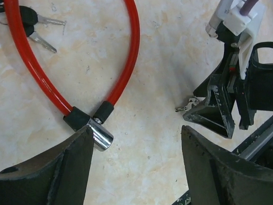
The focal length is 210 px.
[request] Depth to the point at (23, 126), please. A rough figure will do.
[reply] 22 cm
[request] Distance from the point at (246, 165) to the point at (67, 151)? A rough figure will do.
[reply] 8 cm
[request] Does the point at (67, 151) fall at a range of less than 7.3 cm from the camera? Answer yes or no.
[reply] no
